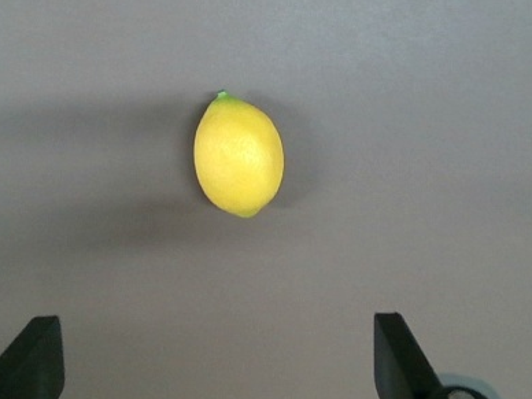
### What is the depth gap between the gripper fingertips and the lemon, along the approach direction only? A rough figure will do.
0.20 m.

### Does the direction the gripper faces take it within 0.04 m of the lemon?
Yes.

